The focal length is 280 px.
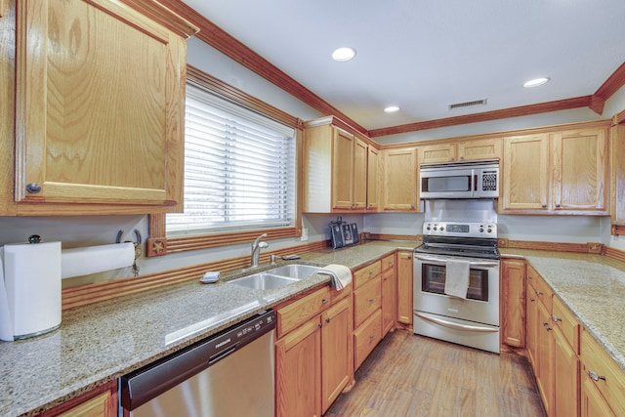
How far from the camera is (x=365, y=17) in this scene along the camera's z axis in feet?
5.43

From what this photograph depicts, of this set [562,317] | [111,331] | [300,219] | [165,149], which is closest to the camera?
[111,331]

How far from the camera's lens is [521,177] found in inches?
115

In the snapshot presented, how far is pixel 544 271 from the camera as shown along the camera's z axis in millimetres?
2023

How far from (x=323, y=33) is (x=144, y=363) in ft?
6.48

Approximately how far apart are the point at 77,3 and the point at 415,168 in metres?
3.29

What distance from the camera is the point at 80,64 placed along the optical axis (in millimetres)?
978

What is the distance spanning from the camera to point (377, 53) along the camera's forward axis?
2.03 meters

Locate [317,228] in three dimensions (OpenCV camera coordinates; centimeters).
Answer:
(6, 21, 296)

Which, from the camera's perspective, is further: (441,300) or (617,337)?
(441,300)

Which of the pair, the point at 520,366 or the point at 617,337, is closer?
the point at 617,337

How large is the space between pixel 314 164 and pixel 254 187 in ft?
2.20

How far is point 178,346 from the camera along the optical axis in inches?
36.4

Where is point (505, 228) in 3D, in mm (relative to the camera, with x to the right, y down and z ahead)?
(2248, 228, 3217)

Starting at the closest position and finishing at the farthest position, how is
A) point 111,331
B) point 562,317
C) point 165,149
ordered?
point 111,331 < point 165,149 < point 562,317

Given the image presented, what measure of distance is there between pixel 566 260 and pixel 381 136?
252cm

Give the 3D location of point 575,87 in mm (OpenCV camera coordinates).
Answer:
(2442, -1124, 2561)

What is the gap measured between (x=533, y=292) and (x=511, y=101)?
193 centimetres

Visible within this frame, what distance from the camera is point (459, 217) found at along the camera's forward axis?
3383 millimetres

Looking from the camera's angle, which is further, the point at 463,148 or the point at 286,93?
the point at 463,148

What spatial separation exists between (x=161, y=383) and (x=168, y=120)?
104cm

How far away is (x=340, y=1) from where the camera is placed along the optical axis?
1.54 m

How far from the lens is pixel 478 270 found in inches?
106
